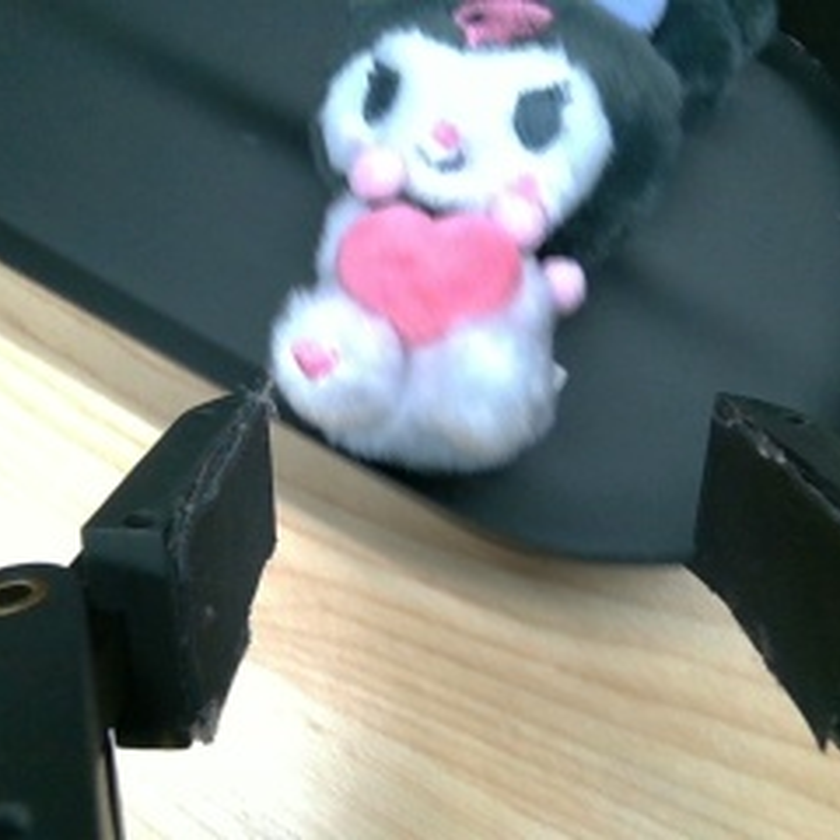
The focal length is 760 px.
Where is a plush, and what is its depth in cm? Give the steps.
Position in the image: (505, 110)
Opposite edges: (325, 98), (607, 254)
Apparent size = sqrt((607 - 325)^2 + (254 - 98)^2) = 322 px
Real size ≈ 6.4 cm
Distance from the camera = focal length * real size / apparent size = 760 * 6.4 / 322 = 15.1 cm
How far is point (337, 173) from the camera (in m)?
0.150
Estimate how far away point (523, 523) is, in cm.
17.1
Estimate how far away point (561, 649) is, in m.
0.167
